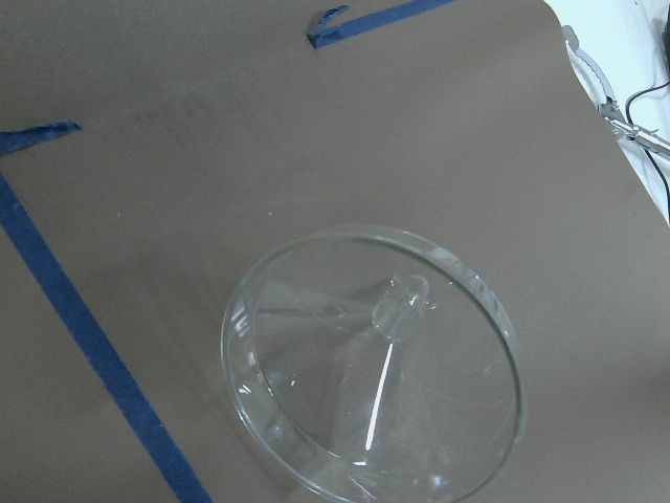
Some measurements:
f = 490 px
Q: Please identify which of the spot at x=179, y=453 and the spot at x=571, y=97 is nearest the camera.
(A) the spot at x=571, y=97
(B) the spot at x=179, y=453
A: (B) the spot at x=179, y=453
Q: Can you tell how far the spot at x=600, y=22 is from the camera?
(A) 167 centimetres
(B) 65 centimetres
(C) 104 centimetres
A: (B) 65 centimetres
Q: Please give distance of the spot at x=348, y=379 from the spot at x=609, y=442.
(A) 19 centimetres
(B) 8 centimetres
(C) 29 centimetres
(D) 12 centimetres
A: (A) 19 centimetres
Q: I need the depth offset of the spot at x=609, y=442 relative to the spot at x=348, y=379, please.
(A) 14 centimetres
(B) 10 centimetres
(C) 7 centimetres
A: (C) 7 centimetres
Q: Where along the depth axis is the spot at x=143, y=213, counting from the camera?
(A) 32 centimetres
(B) 21 centimetres
(C) 47 centimetres
A: (B) 21 centimetres
Q: Estimate the camera's range to the spot at x=531, y=147.
(A) 35 centimetres
(B) 63 centimetres
A: (A) 35 centimetres
Q: If you stretched a string from the spot at x=179, y=453 straight to the spot at x=571, y=97, how long would it be?
(A) 37 centimetres
(B) 18 centimetres
A: (A) 37 centimetres
